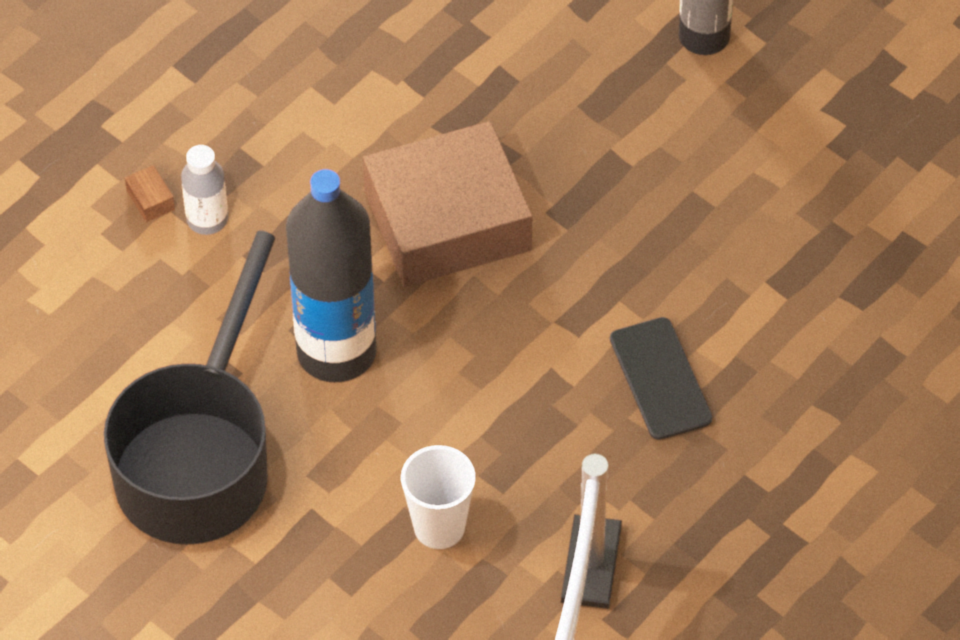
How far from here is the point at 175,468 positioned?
4.026 meters

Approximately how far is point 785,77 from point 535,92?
0.289 metres

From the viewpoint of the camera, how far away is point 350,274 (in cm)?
393.2

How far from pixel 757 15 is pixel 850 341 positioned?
465 millimetres

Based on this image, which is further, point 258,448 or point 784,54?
point 784,54

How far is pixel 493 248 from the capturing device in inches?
163.73

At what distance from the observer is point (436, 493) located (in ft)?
13.060

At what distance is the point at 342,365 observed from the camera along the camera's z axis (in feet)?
13.336

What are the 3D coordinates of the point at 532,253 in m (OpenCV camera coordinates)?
(0.058, -0.074, 4.186)

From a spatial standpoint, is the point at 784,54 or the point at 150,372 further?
the point at 784,54

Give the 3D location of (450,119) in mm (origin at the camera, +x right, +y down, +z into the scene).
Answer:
(-34, -229, 4292)

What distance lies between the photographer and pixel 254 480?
12.954 feet

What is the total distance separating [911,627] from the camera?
3.916 m

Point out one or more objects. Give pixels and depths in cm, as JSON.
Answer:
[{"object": "pot", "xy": [193, 436], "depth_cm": 404.9}, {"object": "bottle", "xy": [204, 192], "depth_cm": 413.7}]

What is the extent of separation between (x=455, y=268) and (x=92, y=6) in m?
0.571

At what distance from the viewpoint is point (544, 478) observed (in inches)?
158.31

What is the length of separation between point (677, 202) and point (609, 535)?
452mm
